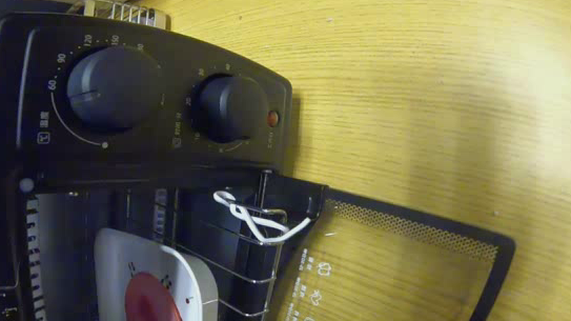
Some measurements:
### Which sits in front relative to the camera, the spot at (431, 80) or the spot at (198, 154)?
The spot at (198, 154).

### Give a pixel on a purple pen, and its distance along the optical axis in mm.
I don't see any purple pen in this image.

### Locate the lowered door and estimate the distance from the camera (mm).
(395, 304), 195mm

